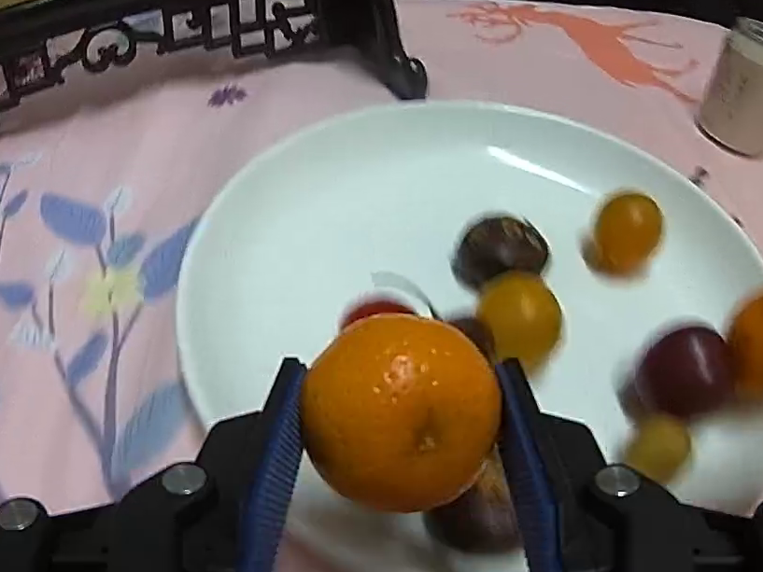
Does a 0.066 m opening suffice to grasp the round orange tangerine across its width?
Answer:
yes
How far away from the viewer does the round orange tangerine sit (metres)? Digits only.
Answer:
0.098
